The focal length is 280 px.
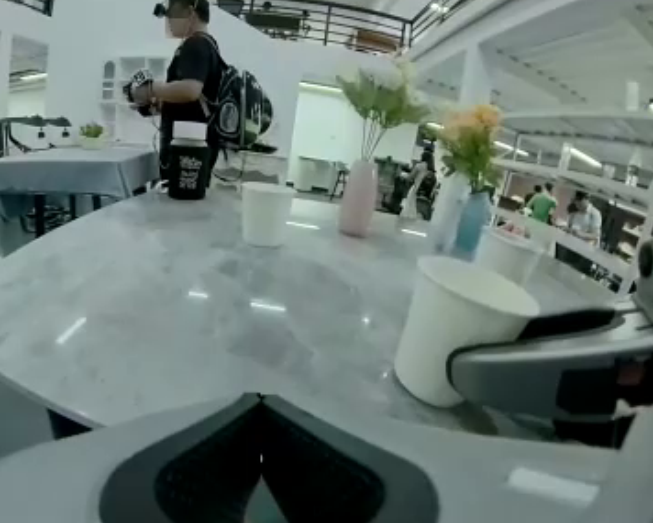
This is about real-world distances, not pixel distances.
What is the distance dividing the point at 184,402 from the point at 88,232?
0.969 feet

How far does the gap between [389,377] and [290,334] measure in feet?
0.245

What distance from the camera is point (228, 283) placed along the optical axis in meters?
0.244

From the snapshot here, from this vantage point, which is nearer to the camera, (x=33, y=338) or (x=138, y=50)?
(x=33, y=338)

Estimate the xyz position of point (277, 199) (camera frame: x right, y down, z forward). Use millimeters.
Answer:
(-57, -75, 324)

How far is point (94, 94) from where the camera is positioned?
2503 millimetres

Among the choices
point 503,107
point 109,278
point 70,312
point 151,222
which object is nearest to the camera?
point 70,312

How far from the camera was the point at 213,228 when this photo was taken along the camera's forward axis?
0.378 m

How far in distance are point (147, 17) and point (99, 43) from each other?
741mm

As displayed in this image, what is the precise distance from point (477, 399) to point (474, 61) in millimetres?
3651

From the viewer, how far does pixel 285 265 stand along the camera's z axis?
31.0 cm

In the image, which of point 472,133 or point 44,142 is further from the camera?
point 44,142

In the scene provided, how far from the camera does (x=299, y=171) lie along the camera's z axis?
5.349m

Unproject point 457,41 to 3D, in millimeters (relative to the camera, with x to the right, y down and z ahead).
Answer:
(1730, -2631, 2831)

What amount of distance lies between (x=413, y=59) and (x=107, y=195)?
4979 millimetres

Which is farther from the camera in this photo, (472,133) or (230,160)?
(230,160)

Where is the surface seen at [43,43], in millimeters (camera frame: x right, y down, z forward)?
(-3733, -3164, 1946)

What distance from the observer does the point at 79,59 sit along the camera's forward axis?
224.7 cm

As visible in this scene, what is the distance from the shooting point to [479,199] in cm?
55.0

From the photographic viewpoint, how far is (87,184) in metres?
0.841

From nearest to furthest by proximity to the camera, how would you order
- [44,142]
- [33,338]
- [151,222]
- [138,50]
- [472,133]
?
[33,338] → [151,222] → [472,133] → [44,142] → [138,50]

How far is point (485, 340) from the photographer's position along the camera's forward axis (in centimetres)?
13.2

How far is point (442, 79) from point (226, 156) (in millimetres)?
3638
